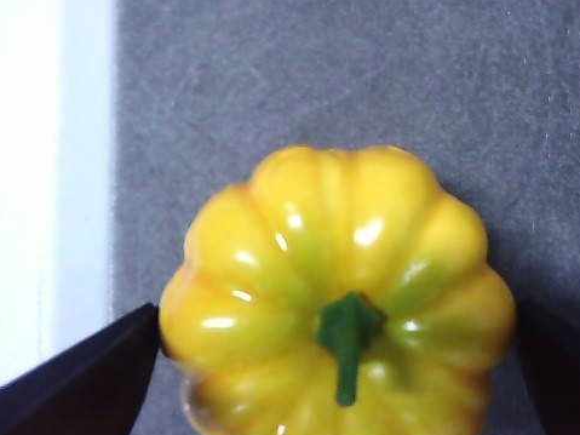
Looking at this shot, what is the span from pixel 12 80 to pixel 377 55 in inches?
4.36

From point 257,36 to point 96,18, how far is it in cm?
4.9

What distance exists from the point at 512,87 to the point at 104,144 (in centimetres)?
12.3

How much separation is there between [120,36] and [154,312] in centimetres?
9.1

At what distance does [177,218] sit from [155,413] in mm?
58

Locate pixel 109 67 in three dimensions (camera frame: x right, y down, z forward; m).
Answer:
(-0.054, -0.046, 0.169)

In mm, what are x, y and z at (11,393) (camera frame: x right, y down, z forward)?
(-43, 27, 90)

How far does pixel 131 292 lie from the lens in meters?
0.169

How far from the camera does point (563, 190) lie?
15.5 cm

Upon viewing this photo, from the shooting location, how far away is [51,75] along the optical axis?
0.561 feet

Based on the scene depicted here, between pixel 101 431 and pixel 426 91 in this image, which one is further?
pixel 426 91

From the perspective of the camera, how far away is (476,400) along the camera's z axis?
103mm

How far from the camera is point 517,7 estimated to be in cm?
15.5

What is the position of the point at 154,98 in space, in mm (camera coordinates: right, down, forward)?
(-41, -36, 167)

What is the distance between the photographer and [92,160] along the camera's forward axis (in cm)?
17.0

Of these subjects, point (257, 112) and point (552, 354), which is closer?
point (552, 354)

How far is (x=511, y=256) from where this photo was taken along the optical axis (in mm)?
157

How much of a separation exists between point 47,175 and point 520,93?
143 mm

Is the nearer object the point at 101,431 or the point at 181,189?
the point at 101,431

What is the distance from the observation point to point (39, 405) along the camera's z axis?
0.282 feet

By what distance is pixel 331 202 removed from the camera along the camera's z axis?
0.339 ft
